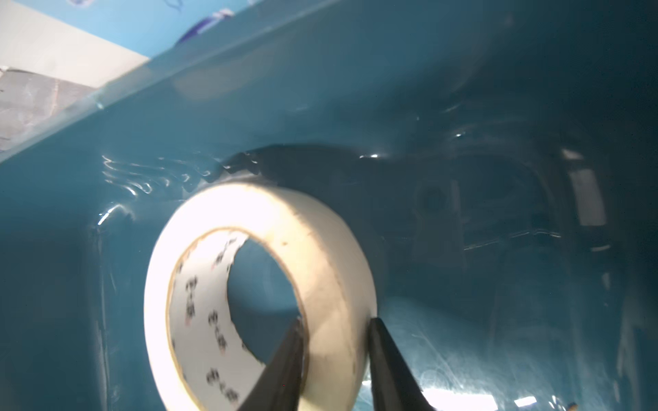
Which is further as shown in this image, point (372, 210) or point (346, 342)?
point (372, 210)

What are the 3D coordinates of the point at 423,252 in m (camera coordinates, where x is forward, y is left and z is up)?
(0.104, -0.040, -0.022)

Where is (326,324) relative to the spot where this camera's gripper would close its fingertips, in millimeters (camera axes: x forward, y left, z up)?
(-18, 3, 12)

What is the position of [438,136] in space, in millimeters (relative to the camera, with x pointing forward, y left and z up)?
(97, -44, 25)

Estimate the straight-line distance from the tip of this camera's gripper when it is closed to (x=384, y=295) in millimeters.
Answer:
30

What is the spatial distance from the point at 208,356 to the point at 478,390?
128mm

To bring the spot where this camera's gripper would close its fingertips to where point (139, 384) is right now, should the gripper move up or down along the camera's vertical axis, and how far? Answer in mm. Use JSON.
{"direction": "down", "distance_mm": 90}

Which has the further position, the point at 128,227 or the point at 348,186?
the point at 128,227

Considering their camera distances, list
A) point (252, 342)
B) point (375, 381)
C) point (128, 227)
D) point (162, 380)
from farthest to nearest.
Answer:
1. point (128, 227)
2. point (252, 342)
3. point (162, 380)
4. point (375, 381)

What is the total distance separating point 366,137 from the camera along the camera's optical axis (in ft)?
0.34

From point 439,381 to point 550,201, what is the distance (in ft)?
0.27

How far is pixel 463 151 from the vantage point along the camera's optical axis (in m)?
0.10

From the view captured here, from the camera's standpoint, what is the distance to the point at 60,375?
176mm

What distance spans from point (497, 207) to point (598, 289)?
4.0 cm

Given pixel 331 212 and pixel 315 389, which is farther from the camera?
pixel 331 212

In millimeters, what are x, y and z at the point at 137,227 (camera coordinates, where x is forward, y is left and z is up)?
(183, 156, -21)

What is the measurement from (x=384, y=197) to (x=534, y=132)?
6.0 centimetres

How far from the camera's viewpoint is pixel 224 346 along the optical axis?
0.13 meters

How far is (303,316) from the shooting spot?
0.259 ft

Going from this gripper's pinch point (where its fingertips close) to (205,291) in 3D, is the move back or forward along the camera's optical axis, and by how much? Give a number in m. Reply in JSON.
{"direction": "forward", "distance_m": 0.033}

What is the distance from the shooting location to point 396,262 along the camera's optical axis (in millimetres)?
109

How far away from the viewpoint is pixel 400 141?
0.10 meters

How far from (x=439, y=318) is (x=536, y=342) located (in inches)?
1.33

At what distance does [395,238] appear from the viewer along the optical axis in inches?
4.27

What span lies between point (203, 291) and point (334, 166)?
96mm

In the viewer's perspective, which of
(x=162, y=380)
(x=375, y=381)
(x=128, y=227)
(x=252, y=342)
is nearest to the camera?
(x=375, y=381)

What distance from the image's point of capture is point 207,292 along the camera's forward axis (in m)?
0.13
